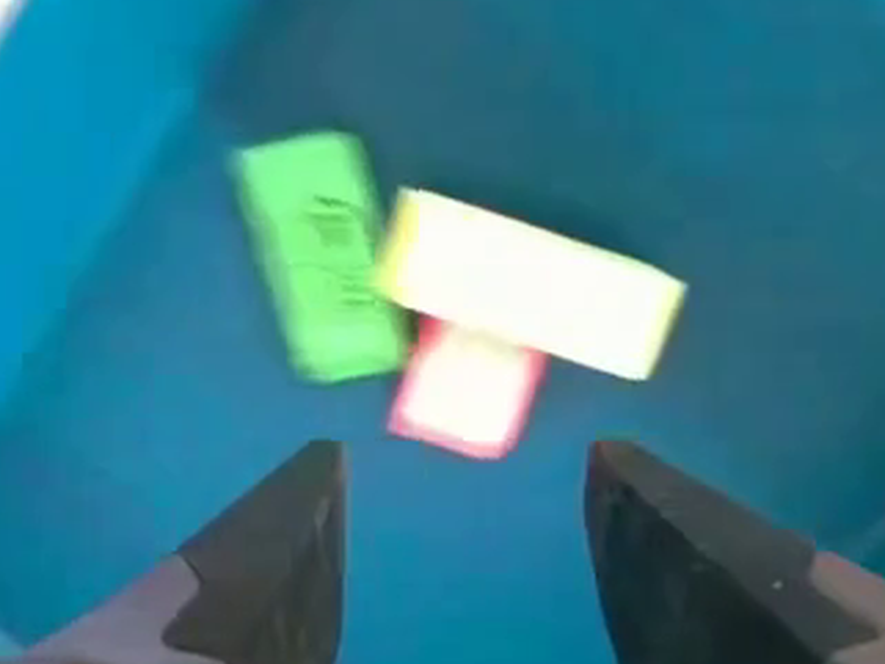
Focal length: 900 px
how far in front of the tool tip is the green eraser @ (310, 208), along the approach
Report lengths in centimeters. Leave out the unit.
6.8
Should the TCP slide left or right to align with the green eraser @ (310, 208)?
left
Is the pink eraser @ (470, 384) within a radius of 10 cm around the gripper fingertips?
yes
